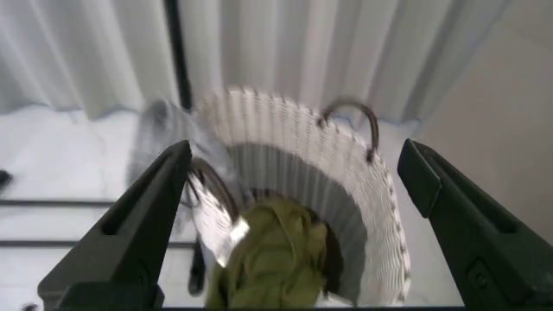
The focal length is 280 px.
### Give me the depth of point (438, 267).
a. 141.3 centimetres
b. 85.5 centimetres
b

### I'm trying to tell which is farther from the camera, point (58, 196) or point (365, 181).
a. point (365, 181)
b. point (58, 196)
b

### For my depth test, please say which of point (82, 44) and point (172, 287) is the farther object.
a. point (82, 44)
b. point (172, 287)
a

